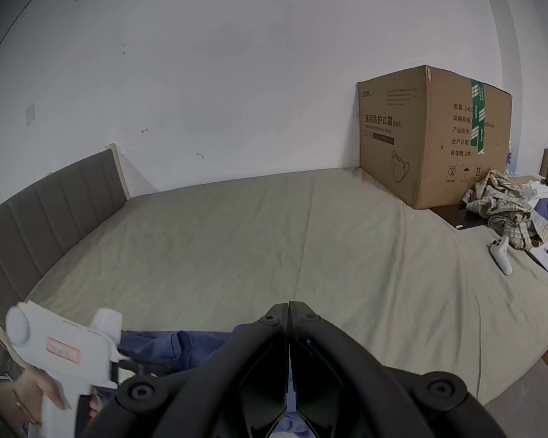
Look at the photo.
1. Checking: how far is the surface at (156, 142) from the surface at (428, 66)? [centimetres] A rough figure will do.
134 centimetres
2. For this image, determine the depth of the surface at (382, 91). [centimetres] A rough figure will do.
71 centimetres
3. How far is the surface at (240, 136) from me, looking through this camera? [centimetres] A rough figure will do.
109 centimetres
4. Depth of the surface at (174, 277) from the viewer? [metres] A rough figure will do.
0.49 metres
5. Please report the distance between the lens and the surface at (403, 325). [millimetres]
291 millimetres
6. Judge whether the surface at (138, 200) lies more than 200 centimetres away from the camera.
No
